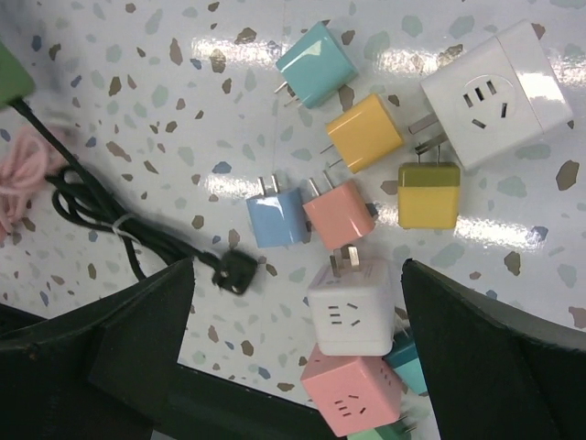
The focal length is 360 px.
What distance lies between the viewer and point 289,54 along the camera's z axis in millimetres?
251

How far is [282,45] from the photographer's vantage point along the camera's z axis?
27.5 centimetres

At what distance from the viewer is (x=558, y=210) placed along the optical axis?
0.822ft

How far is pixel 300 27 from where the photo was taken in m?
0.267

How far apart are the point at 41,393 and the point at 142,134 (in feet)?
1.032

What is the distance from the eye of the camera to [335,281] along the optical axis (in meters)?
0.270

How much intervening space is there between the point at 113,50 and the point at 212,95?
0.348ft

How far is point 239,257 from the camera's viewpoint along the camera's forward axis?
1.103 feet

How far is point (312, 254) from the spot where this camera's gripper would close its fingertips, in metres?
0.171

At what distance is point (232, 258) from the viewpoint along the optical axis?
0.336 metres

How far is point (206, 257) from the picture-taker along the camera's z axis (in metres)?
0.350

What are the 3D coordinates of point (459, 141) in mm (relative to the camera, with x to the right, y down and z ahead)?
(90, -48, 203)

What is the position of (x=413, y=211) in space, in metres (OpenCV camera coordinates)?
(0.080, -0.010, 0.255)

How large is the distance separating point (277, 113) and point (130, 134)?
152mm

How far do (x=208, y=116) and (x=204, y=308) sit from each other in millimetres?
193

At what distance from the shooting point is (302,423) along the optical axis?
14.81 inches

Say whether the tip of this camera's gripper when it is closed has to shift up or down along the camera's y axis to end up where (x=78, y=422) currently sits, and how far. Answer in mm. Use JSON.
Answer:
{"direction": "down", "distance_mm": 23}

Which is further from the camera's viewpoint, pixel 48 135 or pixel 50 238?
pixel 50 238

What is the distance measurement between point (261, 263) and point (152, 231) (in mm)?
116

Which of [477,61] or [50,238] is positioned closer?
[477,61]

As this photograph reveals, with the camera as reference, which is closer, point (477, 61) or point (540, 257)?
point (477, 61)

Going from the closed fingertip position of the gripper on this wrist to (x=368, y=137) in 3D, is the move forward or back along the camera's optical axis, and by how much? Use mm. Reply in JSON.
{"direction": "forward", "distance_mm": 101}

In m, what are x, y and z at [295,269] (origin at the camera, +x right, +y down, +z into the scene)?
(-0.005, 0.040, 0.329)

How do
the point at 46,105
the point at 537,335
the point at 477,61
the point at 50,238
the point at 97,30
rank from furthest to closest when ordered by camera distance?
1. the point at 50,238
2. the point at 46,105
3. the point at 97,30
4. the point at 477,61
5. the point at 537,335

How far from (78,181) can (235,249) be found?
0.186 m

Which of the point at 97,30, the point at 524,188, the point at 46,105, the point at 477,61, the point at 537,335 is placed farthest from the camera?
the point at 46,105

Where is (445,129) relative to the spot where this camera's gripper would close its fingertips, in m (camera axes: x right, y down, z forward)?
(0.084, -0.072, 0.054)
